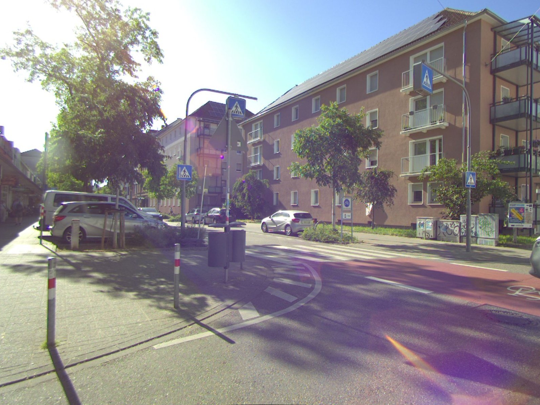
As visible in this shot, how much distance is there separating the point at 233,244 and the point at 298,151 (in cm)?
1229

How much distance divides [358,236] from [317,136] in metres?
5.52

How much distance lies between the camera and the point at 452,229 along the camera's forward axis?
16342mm

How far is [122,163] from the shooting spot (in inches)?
388

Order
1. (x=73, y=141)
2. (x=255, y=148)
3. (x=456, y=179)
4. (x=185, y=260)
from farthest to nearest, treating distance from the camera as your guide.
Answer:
(x=255, y=148), (x=456, y=179), (x=73, y=141), (x=185, y=260)

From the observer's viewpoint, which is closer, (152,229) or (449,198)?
(152,229)

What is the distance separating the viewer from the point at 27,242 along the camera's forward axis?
1067 cm

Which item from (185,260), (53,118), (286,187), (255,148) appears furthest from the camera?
(255,148)

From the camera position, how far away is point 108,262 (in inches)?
303

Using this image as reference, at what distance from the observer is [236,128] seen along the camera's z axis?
6.43 metres

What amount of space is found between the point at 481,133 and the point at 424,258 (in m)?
13.0

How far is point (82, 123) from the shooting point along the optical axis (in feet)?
32.8

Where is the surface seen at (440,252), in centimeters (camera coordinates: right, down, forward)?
(621, 175, 1214)

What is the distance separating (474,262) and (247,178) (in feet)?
89.2

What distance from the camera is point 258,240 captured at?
1415cm

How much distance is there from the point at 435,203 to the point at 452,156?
294 centimetres

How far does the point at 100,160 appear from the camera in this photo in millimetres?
9796

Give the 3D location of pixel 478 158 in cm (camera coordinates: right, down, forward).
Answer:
(1008, -206, 1617)

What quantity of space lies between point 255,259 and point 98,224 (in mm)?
6853

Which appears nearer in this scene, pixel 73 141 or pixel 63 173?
pixel 73 141

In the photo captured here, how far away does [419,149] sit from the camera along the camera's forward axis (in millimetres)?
22788

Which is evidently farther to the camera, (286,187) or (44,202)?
(286,187)

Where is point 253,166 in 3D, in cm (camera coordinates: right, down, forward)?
(-203, -422, 4071)
